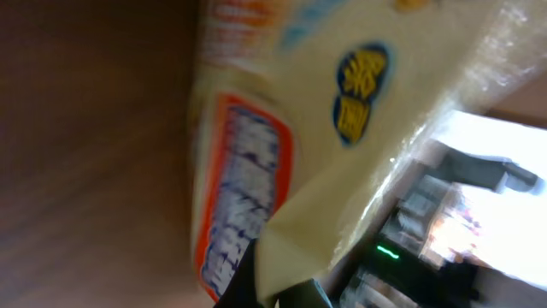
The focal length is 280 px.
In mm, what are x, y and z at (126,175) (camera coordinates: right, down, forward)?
(-64, 9, 120)

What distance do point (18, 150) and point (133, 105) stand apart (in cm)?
3.9

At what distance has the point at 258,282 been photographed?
68 millimetres

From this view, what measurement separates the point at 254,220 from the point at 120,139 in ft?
0.211

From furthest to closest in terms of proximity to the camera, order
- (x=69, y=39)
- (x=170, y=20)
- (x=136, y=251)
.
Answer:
1. (x=136, y=251)
2. (x=170, y=20)
3. (x=69, y=39)

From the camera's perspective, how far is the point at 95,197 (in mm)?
113

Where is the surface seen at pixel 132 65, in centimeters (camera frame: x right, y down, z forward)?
(-5.4, -3.4, 10.6)

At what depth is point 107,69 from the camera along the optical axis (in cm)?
10.0

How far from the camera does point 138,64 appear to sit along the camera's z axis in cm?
10.8

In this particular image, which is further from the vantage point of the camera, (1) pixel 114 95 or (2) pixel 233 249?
(2) pixel 233 249

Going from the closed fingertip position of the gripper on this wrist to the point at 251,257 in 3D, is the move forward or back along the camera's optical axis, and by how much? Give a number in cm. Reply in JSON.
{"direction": "back", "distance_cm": 1.7}

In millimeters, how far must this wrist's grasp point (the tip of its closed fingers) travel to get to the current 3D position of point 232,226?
34

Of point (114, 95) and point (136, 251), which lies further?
point (136, 251)

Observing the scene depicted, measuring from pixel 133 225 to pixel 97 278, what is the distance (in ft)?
0.093

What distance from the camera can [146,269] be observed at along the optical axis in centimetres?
14.4

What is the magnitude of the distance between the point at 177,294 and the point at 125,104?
0.121 metres

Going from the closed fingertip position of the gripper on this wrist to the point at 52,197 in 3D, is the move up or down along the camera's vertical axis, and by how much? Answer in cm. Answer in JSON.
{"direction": "up", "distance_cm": 1.8}

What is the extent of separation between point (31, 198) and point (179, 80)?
2.76 inches

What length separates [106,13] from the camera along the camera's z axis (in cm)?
9.4

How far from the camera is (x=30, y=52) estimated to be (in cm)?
8.4

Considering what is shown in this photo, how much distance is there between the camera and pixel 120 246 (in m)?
0.129

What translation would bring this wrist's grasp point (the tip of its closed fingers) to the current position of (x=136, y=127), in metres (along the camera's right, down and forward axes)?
(-0.056, -0.045, 0.020)

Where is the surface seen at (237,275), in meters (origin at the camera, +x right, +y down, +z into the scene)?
(-0.009, 0.030, 0.070)

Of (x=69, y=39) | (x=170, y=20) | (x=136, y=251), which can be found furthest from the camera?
(x=136, y=251)

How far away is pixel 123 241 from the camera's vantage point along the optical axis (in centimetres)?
13.0

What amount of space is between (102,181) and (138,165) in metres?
0.015

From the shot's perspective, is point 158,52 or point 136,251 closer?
point 158,52
